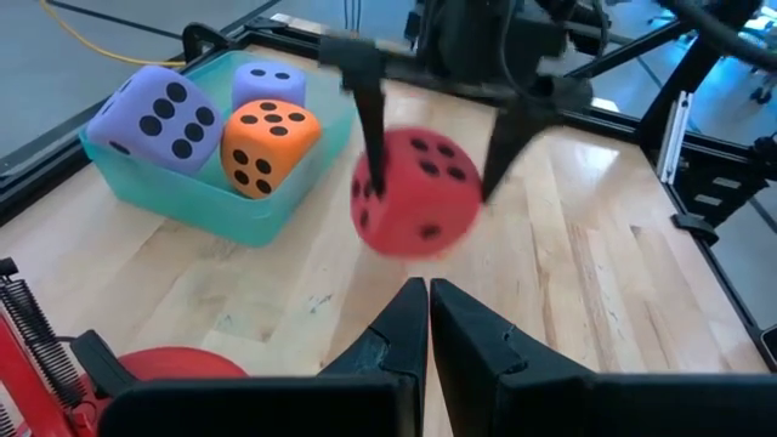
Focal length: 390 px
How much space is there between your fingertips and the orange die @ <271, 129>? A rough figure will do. 304 mm
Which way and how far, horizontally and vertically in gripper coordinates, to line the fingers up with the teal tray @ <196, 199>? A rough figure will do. left by 181 mm, down by 42 mm
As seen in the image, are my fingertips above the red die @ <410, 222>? no
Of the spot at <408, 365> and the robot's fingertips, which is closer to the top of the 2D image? the robot's fingertips
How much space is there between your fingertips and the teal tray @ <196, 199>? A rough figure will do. 295 mm
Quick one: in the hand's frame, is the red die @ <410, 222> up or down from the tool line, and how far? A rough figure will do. down by 40 mm
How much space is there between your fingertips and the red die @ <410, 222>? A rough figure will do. 171 mm
